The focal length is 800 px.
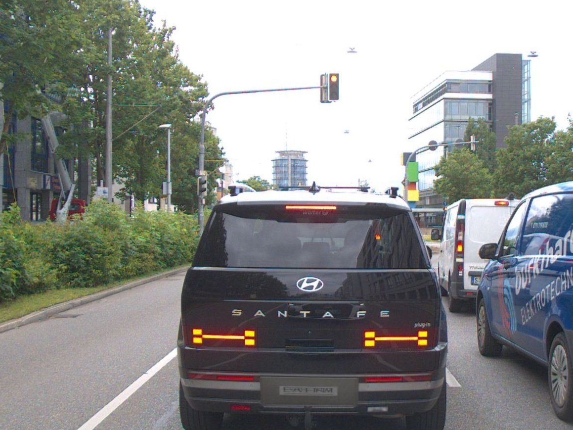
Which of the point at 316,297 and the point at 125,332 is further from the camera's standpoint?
the point at 125,332

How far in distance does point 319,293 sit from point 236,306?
0.54m

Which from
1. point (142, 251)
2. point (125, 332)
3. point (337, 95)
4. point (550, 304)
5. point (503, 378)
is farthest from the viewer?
point (337, 95)

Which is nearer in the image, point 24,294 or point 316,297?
point 316,297

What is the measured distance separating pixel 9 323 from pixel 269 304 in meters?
8.79

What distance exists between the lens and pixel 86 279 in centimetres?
1782

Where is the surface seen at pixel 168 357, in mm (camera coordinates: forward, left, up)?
(9341, 1353, -1563)

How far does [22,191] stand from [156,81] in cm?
1090

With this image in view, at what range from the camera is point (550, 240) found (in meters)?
6.96

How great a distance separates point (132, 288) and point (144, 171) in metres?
32.7

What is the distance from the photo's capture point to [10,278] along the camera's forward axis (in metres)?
14.1

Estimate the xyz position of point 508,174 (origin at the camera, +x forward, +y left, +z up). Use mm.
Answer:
(65513, -18524, 3235)

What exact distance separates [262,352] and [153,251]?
57.4 feet

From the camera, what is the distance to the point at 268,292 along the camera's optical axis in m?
4.87

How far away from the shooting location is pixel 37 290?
52.2 feet

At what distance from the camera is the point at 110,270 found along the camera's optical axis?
18600 mm

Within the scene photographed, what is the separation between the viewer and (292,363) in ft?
15.9

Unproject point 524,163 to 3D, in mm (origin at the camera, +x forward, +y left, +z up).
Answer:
(66259, -20063, 4129)

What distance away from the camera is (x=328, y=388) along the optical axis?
4750 millimetres

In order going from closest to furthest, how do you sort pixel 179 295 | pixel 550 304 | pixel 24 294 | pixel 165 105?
1. pixel 550 304
2. pixel 24 294
3. pixel 179 295
4. pixel 165 105

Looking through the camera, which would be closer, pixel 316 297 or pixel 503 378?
pixel 316 297

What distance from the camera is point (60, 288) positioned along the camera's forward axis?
17.0 metres

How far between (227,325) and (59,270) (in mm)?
12730
